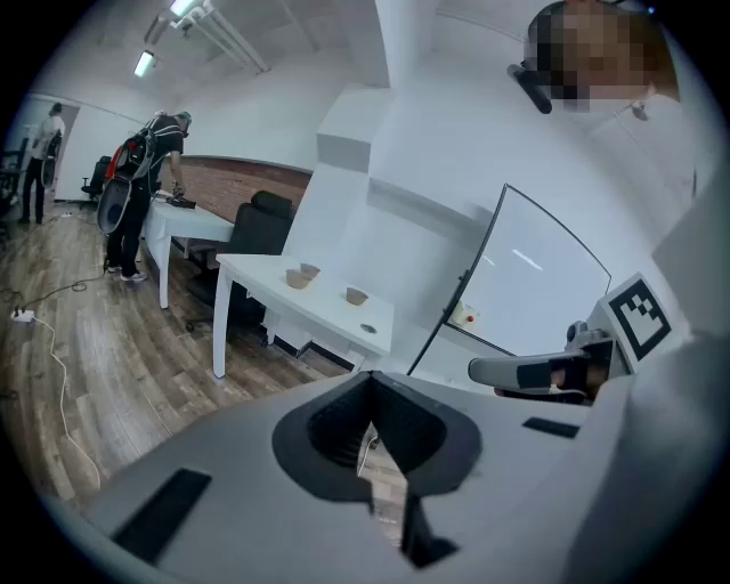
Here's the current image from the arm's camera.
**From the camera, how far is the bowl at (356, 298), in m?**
Approx. 0.796 m.

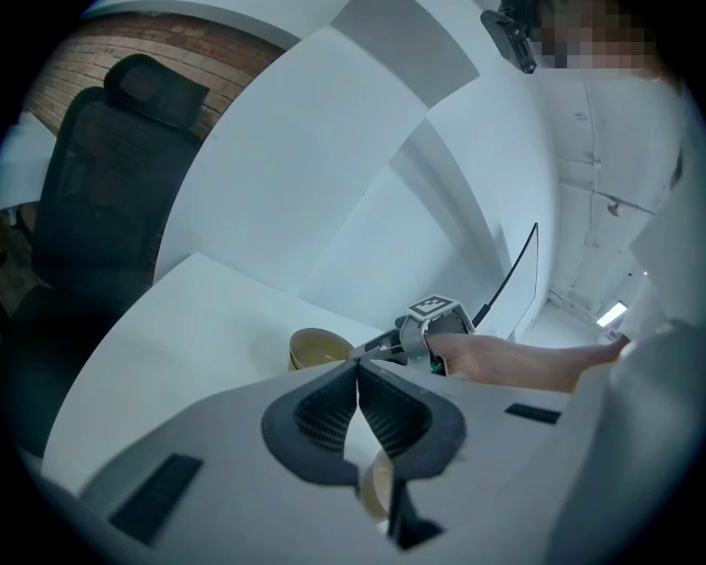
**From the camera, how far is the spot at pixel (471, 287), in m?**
Approx. 1.127 m.

